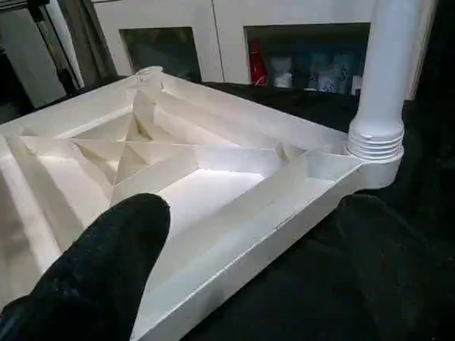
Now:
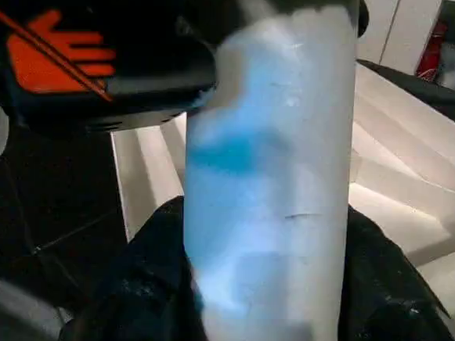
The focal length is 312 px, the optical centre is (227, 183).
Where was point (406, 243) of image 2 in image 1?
[236, 195]
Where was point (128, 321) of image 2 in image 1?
on the gripper
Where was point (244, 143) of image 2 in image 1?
out of view
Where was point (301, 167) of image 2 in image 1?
out of view
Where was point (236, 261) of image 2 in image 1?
out of view
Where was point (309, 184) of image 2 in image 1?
out of view
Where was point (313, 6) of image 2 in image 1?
out of view
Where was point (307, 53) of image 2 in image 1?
out of view
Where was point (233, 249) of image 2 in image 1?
out of view
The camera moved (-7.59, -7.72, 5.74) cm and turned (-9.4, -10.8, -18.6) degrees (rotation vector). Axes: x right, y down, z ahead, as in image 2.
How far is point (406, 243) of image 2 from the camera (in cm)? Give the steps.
Same point in image 1: (236, 195)
Lens distortion: small
Corrected for the turn = (236, 195) rotated by (9.4, 10.8, 18.6) degrees = (299, 156)
Disparity in x = 299 - 406 = -107 px
Pixels from centre = 299 - 227 = 72 px
Depth = (focal length * move right - pixels from centre * move ahead) / disparity = (312 * (-7.59) - 72 * 5.74) / (-107) = (-2368.08 - 413.28) / (-107) = -2781.36 / (-107) = 26.0 cm
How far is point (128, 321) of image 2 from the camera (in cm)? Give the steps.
Same point in image 1: it moves with the camera, so can't triangulate
Estimated depth ≈ 6.1 cm
